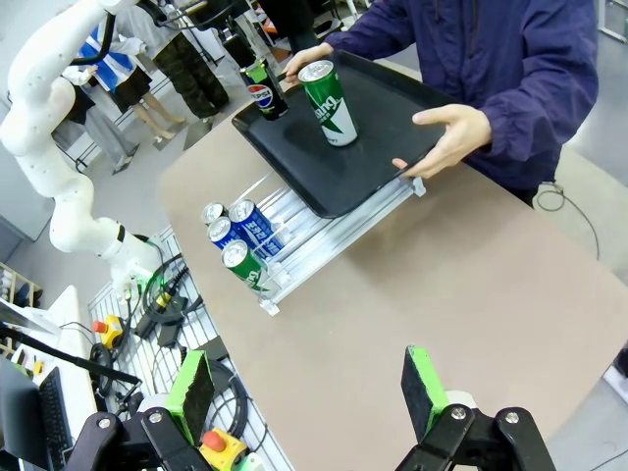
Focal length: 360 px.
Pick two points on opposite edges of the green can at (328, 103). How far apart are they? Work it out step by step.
Actual size ≈ 5.0 cm
Edge pixels: (314, 110), (344, 97)
Size in pixels = √((344 − 314)² + (110 − 97)²) = 33 px
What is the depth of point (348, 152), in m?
0.571
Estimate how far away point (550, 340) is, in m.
0.442
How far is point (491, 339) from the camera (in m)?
0.483
